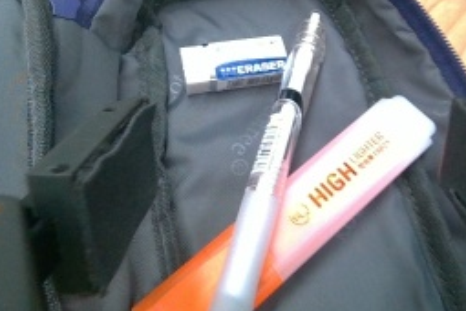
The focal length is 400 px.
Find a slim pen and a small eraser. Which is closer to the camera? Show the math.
Slim pen: at (258, 209), depth ~ 11.9 cm
Small eraser: at (229, 64), depth ~ 15.7 cm
Comparison: 11.9 < 15.7
Closer: slim pen
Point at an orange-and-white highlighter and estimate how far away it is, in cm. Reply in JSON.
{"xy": [337, 182], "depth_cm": 13.2}
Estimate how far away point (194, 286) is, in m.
0.113
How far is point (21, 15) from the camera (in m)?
0.131
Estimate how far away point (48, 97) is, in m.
0.122
